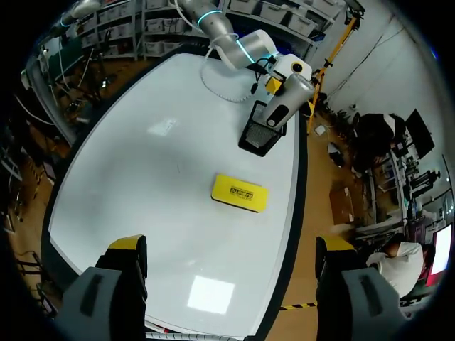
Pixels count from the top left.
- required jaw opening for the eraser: 53mm
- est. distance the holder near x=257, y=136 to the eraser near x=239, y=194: 127mm
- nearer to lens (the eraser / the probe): The probe
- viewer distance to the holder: 307mm
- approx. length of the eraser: 110mm
